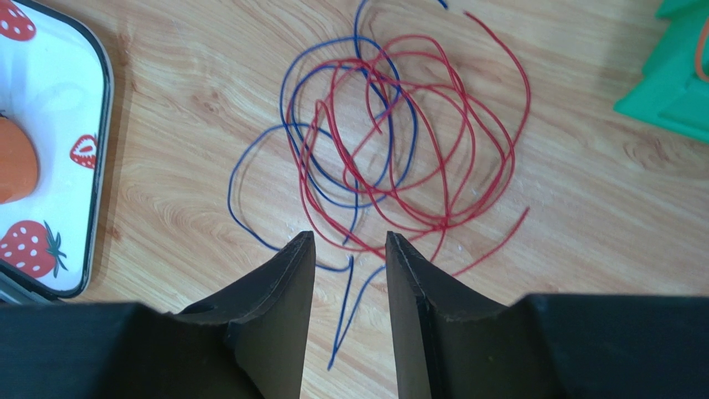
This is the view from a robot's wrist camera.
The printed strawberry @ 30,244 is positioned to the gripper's left.
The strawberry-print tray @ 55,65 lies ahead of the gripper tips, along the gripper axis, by 19.9 cm.
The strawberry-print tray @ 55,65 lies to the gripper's left.
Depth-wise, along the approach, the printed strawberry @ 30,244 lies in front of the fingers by 11.4 cm.
